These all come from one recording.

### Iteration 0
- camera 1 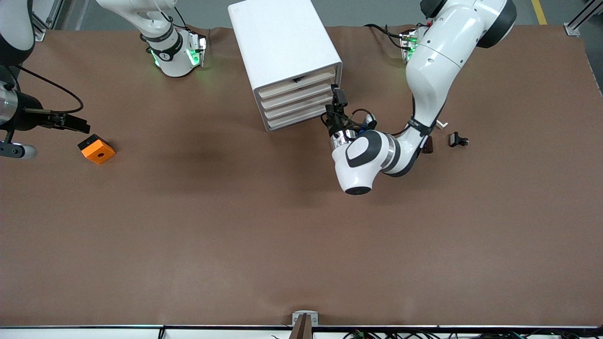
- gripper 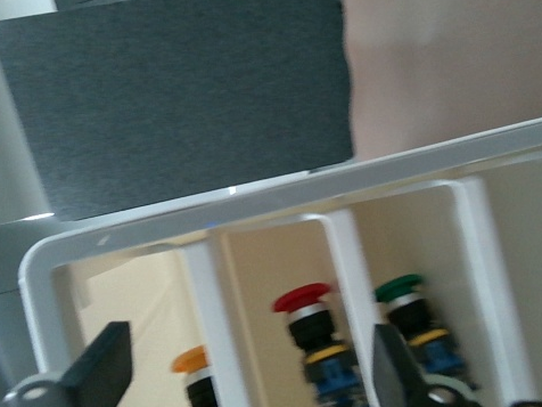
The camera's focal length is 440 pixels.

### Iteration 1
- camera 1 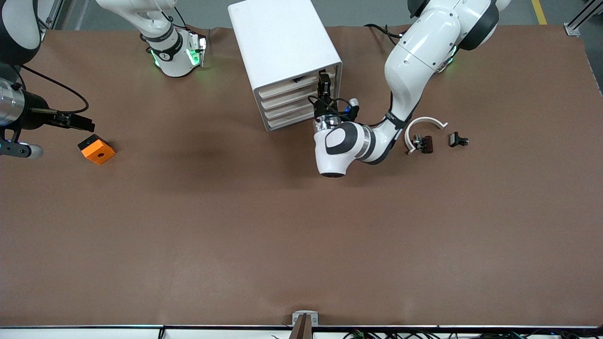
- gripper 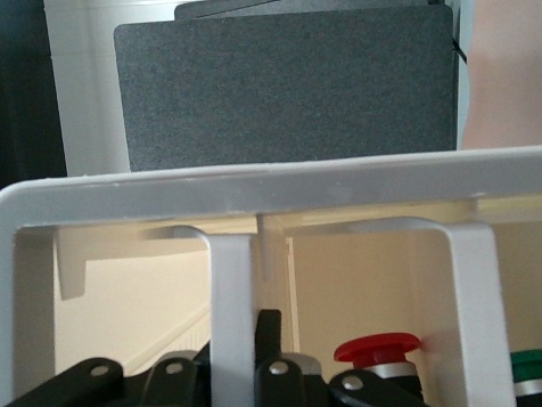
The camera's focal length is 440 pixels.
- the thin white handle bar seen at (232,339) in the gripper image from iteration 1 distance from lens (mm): 119
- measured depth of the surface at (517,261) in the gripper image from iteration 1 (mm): 210
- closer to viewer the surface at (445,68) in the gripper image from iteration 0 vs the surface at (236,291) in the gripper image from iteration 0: surface at (236,291) in the gripper image from iteration 0
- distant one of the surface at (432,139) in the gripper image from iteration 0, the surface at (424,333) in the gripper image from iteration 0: surface at (432,139) in the gripper image from iteration 0
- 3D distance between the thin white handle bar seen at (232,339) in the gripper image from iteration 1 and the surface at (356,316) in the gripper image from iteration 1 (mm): 116
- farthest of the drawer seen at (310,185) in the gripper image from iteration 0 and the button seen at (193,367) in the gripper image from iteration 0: button
